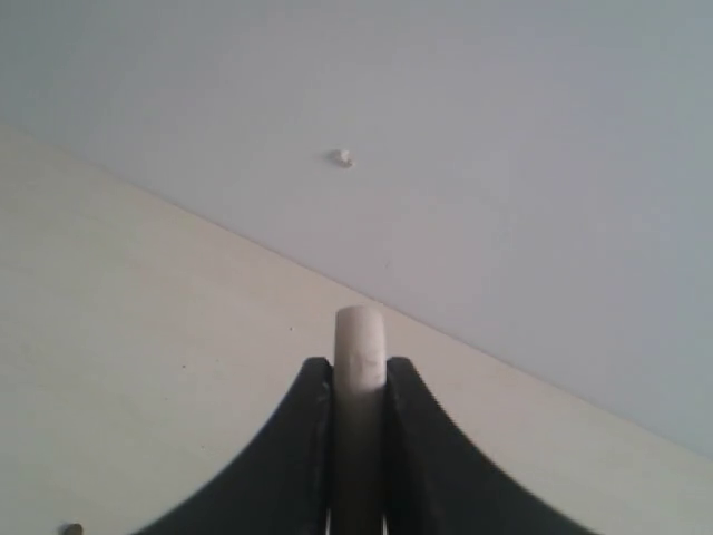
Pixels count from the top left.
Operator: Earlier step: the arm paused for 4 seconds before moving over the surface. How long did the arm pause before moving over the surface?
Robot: 4 seconds
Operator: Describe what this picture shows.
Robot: A dark gripper with a pale, rounded vertical piece at its middle points toward a mostly bare, pale surface that meets a greyish area along a slanted line.
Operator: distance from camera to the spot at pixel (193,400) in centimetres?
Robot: 35.4
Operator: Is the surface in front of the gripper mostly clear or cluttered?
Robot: It is mostly clear, with only a few small specks and bits on it.
